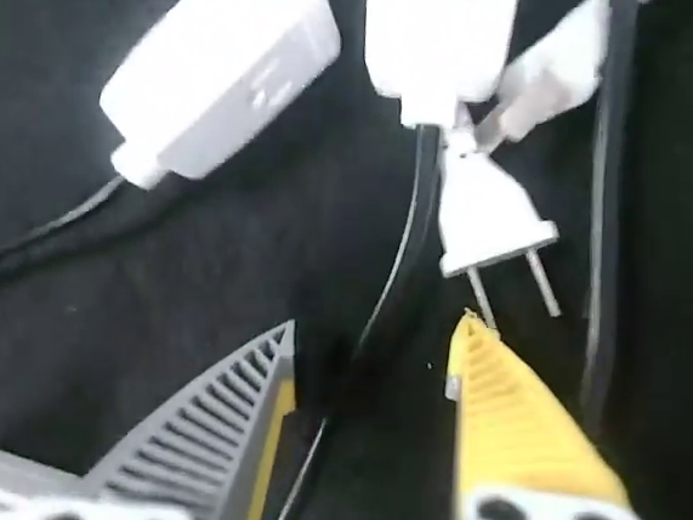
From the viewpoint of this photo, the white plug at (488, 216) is 11.4 cm away.
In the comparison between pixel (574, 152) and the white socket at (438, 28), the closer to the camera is the white socket at (438, 28).
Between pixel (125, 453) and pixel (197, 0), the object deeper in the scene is pixel (197, 0).
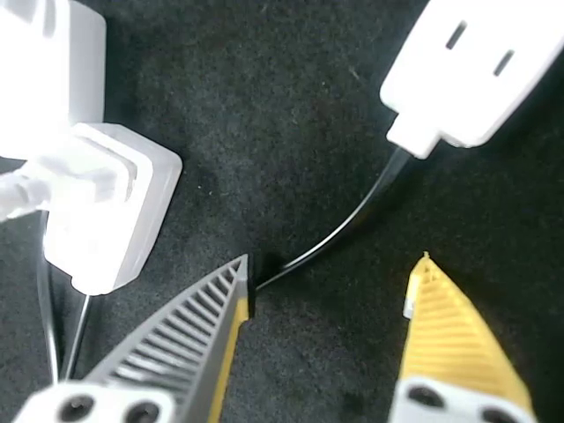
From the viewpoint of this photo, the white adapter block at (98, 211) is 12.2 cm away.
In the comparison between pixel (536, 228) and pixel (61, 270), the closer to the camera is pixel (536, 228).
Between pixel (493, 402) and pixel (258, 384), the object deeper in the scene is pixel (258, 384).
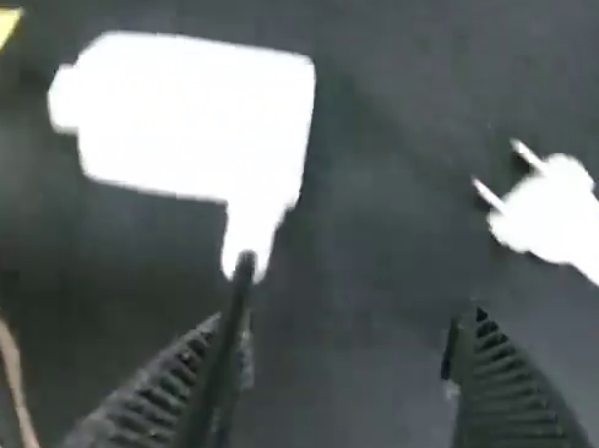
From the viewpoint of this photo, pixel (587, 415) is 17.6 cm away.
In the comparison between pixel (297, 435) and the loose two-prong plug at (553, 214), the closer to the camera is the loose two-prong plug at (553, 214).
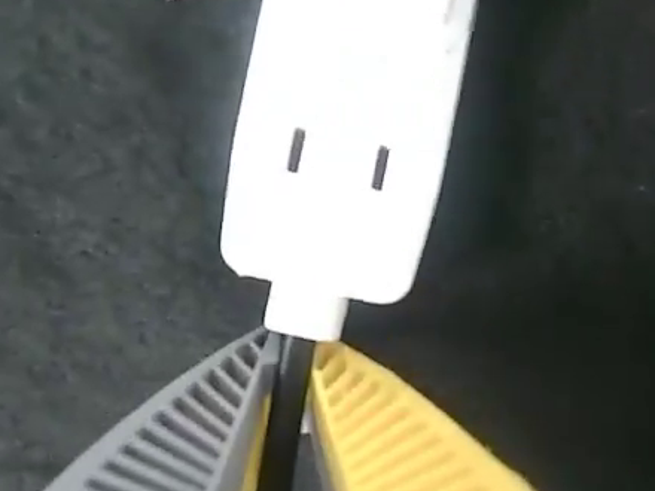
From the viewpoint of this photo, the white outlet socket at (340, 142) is 10.0 cm away.
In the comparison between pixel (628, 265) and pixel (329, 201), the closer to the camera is pixel (329, 201).
